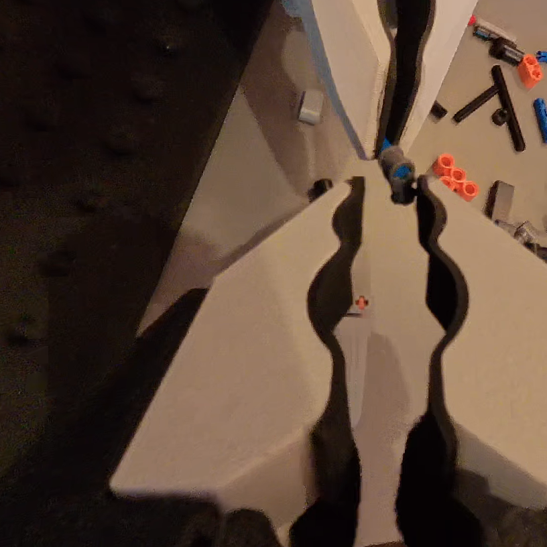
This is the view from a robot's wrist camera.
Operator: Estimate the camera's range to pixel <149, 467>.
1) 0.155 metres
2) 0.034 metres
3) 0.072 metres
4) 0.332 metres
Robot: 3
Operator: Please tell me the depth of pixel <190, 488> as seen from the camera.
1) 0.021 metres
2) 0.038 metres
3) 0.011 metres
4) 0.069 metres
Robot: 4
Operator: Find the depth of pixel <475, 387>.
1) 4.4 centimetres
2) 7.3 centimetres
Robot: 2
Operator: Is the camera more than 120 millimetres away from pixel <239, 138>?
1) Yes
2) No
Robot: 1
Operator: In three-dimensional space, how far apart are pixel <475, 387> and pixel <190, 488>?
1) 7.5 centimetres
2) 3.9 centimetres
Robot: 2
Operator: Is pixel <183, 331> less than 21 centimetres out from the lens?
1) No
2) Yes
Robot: 2
